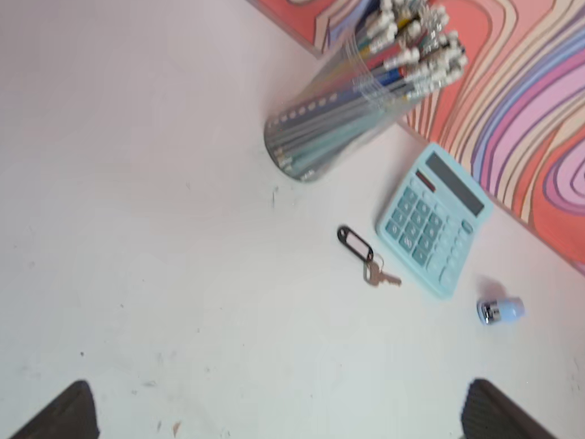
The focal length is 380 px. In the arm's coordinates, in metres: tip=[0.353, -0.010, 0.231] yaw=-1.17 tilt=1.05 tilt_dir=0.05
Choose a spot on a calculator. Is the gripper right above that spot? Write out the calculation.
Calculator: pixel (440, 207)
Where the gripper would land: (117, 404)
Offset right in the image ≈ 0.331 m
Offset up in the image ≈ 0.199 m
Image right, in the arm's axes = (cos(yaw), sin(yaw)) = (cos(-1.17), sin(-1.17)) = (0.390, -0.921)
Image up, in the arm's axes = (-sin(yaw), cos(yaw)) = (0.921, 0.390)
Move = offset right × image right + offset up × image up = 0.331 × (0.390, -0.921) + 0.199 × (0.921, 0.390) = (0.312, -0.227) m
Goal = tip + move = (0.353, -0.010) + (0.312, -0.227) = (0.665, -0.237) m
Distance to move = √(0.312² + (-0.227)²) = 0.386 m
Lined up (within 0.02 m)? 0.386 ≥ 0.02, so no
